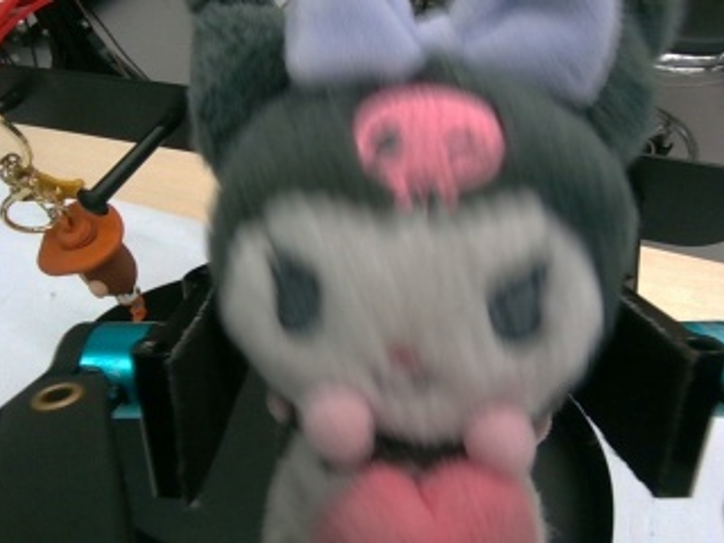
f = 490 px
The range from the camera to pixel <41, 161> is 43.6 centimeters.
In the real scene, the dark grey plush doll at pixel <412, 261> and the orange charm at pixel <82, 243> are separated by 19.8 centimeters, point to point.
Comparing the dark grey plush doll at pixel <412, 261> and pixel <707, 485>, the smaller distance from the camera belongs to the dark grey plush doll at pixel <412, 261>.
Along the camera's viewing axis, the orange charm at pixel <82, 243> is 20.7 centimeters out.
The 3D distance between pixel <41, 161> and pixel <166, 96> comes to 36.8 centimeters.
Of pixel <143, 184> and pixel <111, 222>, the shallower in depth is pixel <111, 222>.
The extra depth of pixel <184, 195> over pixel <166, 96> is 25.1 centimeters.
From the viewpoint of this photo, pixel <376, 195> is 5.6 centimeters away.
